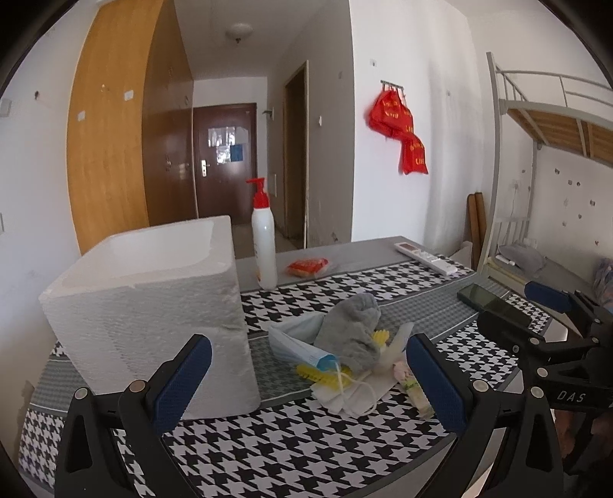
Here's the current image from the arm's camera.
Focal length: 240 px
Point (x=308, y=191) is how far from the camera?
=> 2119 millimetres
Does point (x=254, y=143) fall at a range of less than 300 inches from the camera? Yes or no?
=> Yes
